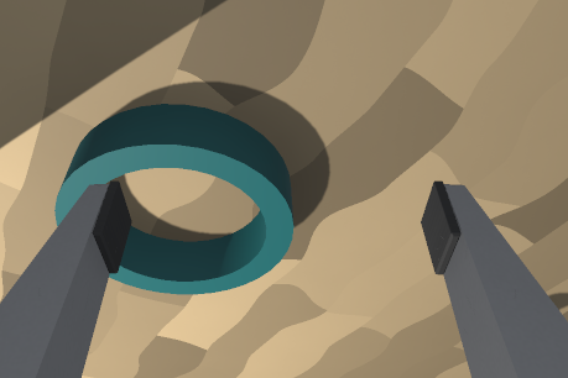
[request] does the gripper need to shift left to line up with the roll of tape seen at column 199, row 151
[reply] Yes.
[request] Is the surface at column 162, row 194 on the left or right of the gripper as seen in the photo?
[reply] Left.
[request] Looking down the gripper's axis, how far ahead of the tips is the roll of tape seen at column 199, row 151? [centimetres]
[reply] ~4.8 cm.
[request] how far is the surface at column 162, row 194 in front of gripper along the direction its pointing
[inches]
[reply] ~2.8 in.
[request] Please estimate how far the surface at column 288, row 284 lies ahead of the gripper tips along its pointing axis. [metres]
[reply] ~0.073 m.
